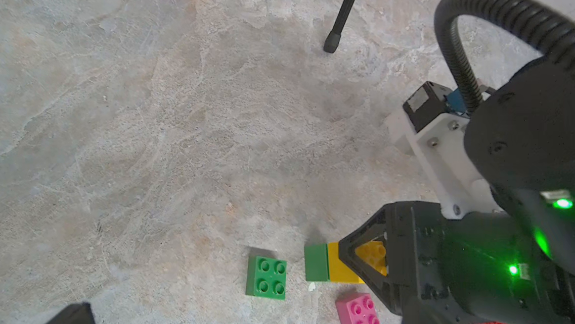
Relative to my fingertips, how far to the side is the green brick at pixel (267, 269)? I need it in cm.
1.8 centimeters right
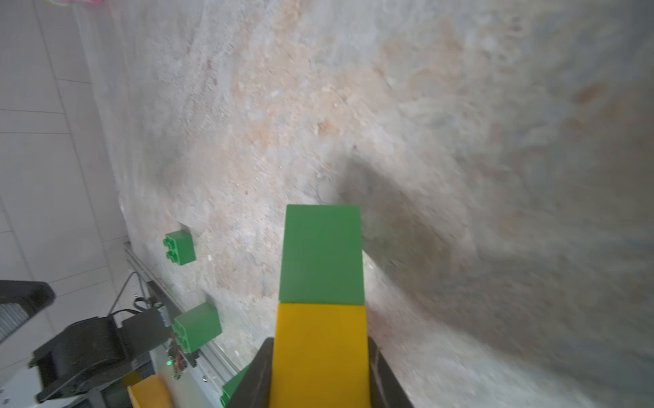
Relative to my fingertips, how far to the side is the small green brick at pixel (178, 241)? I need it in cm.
16.7 centimeters left
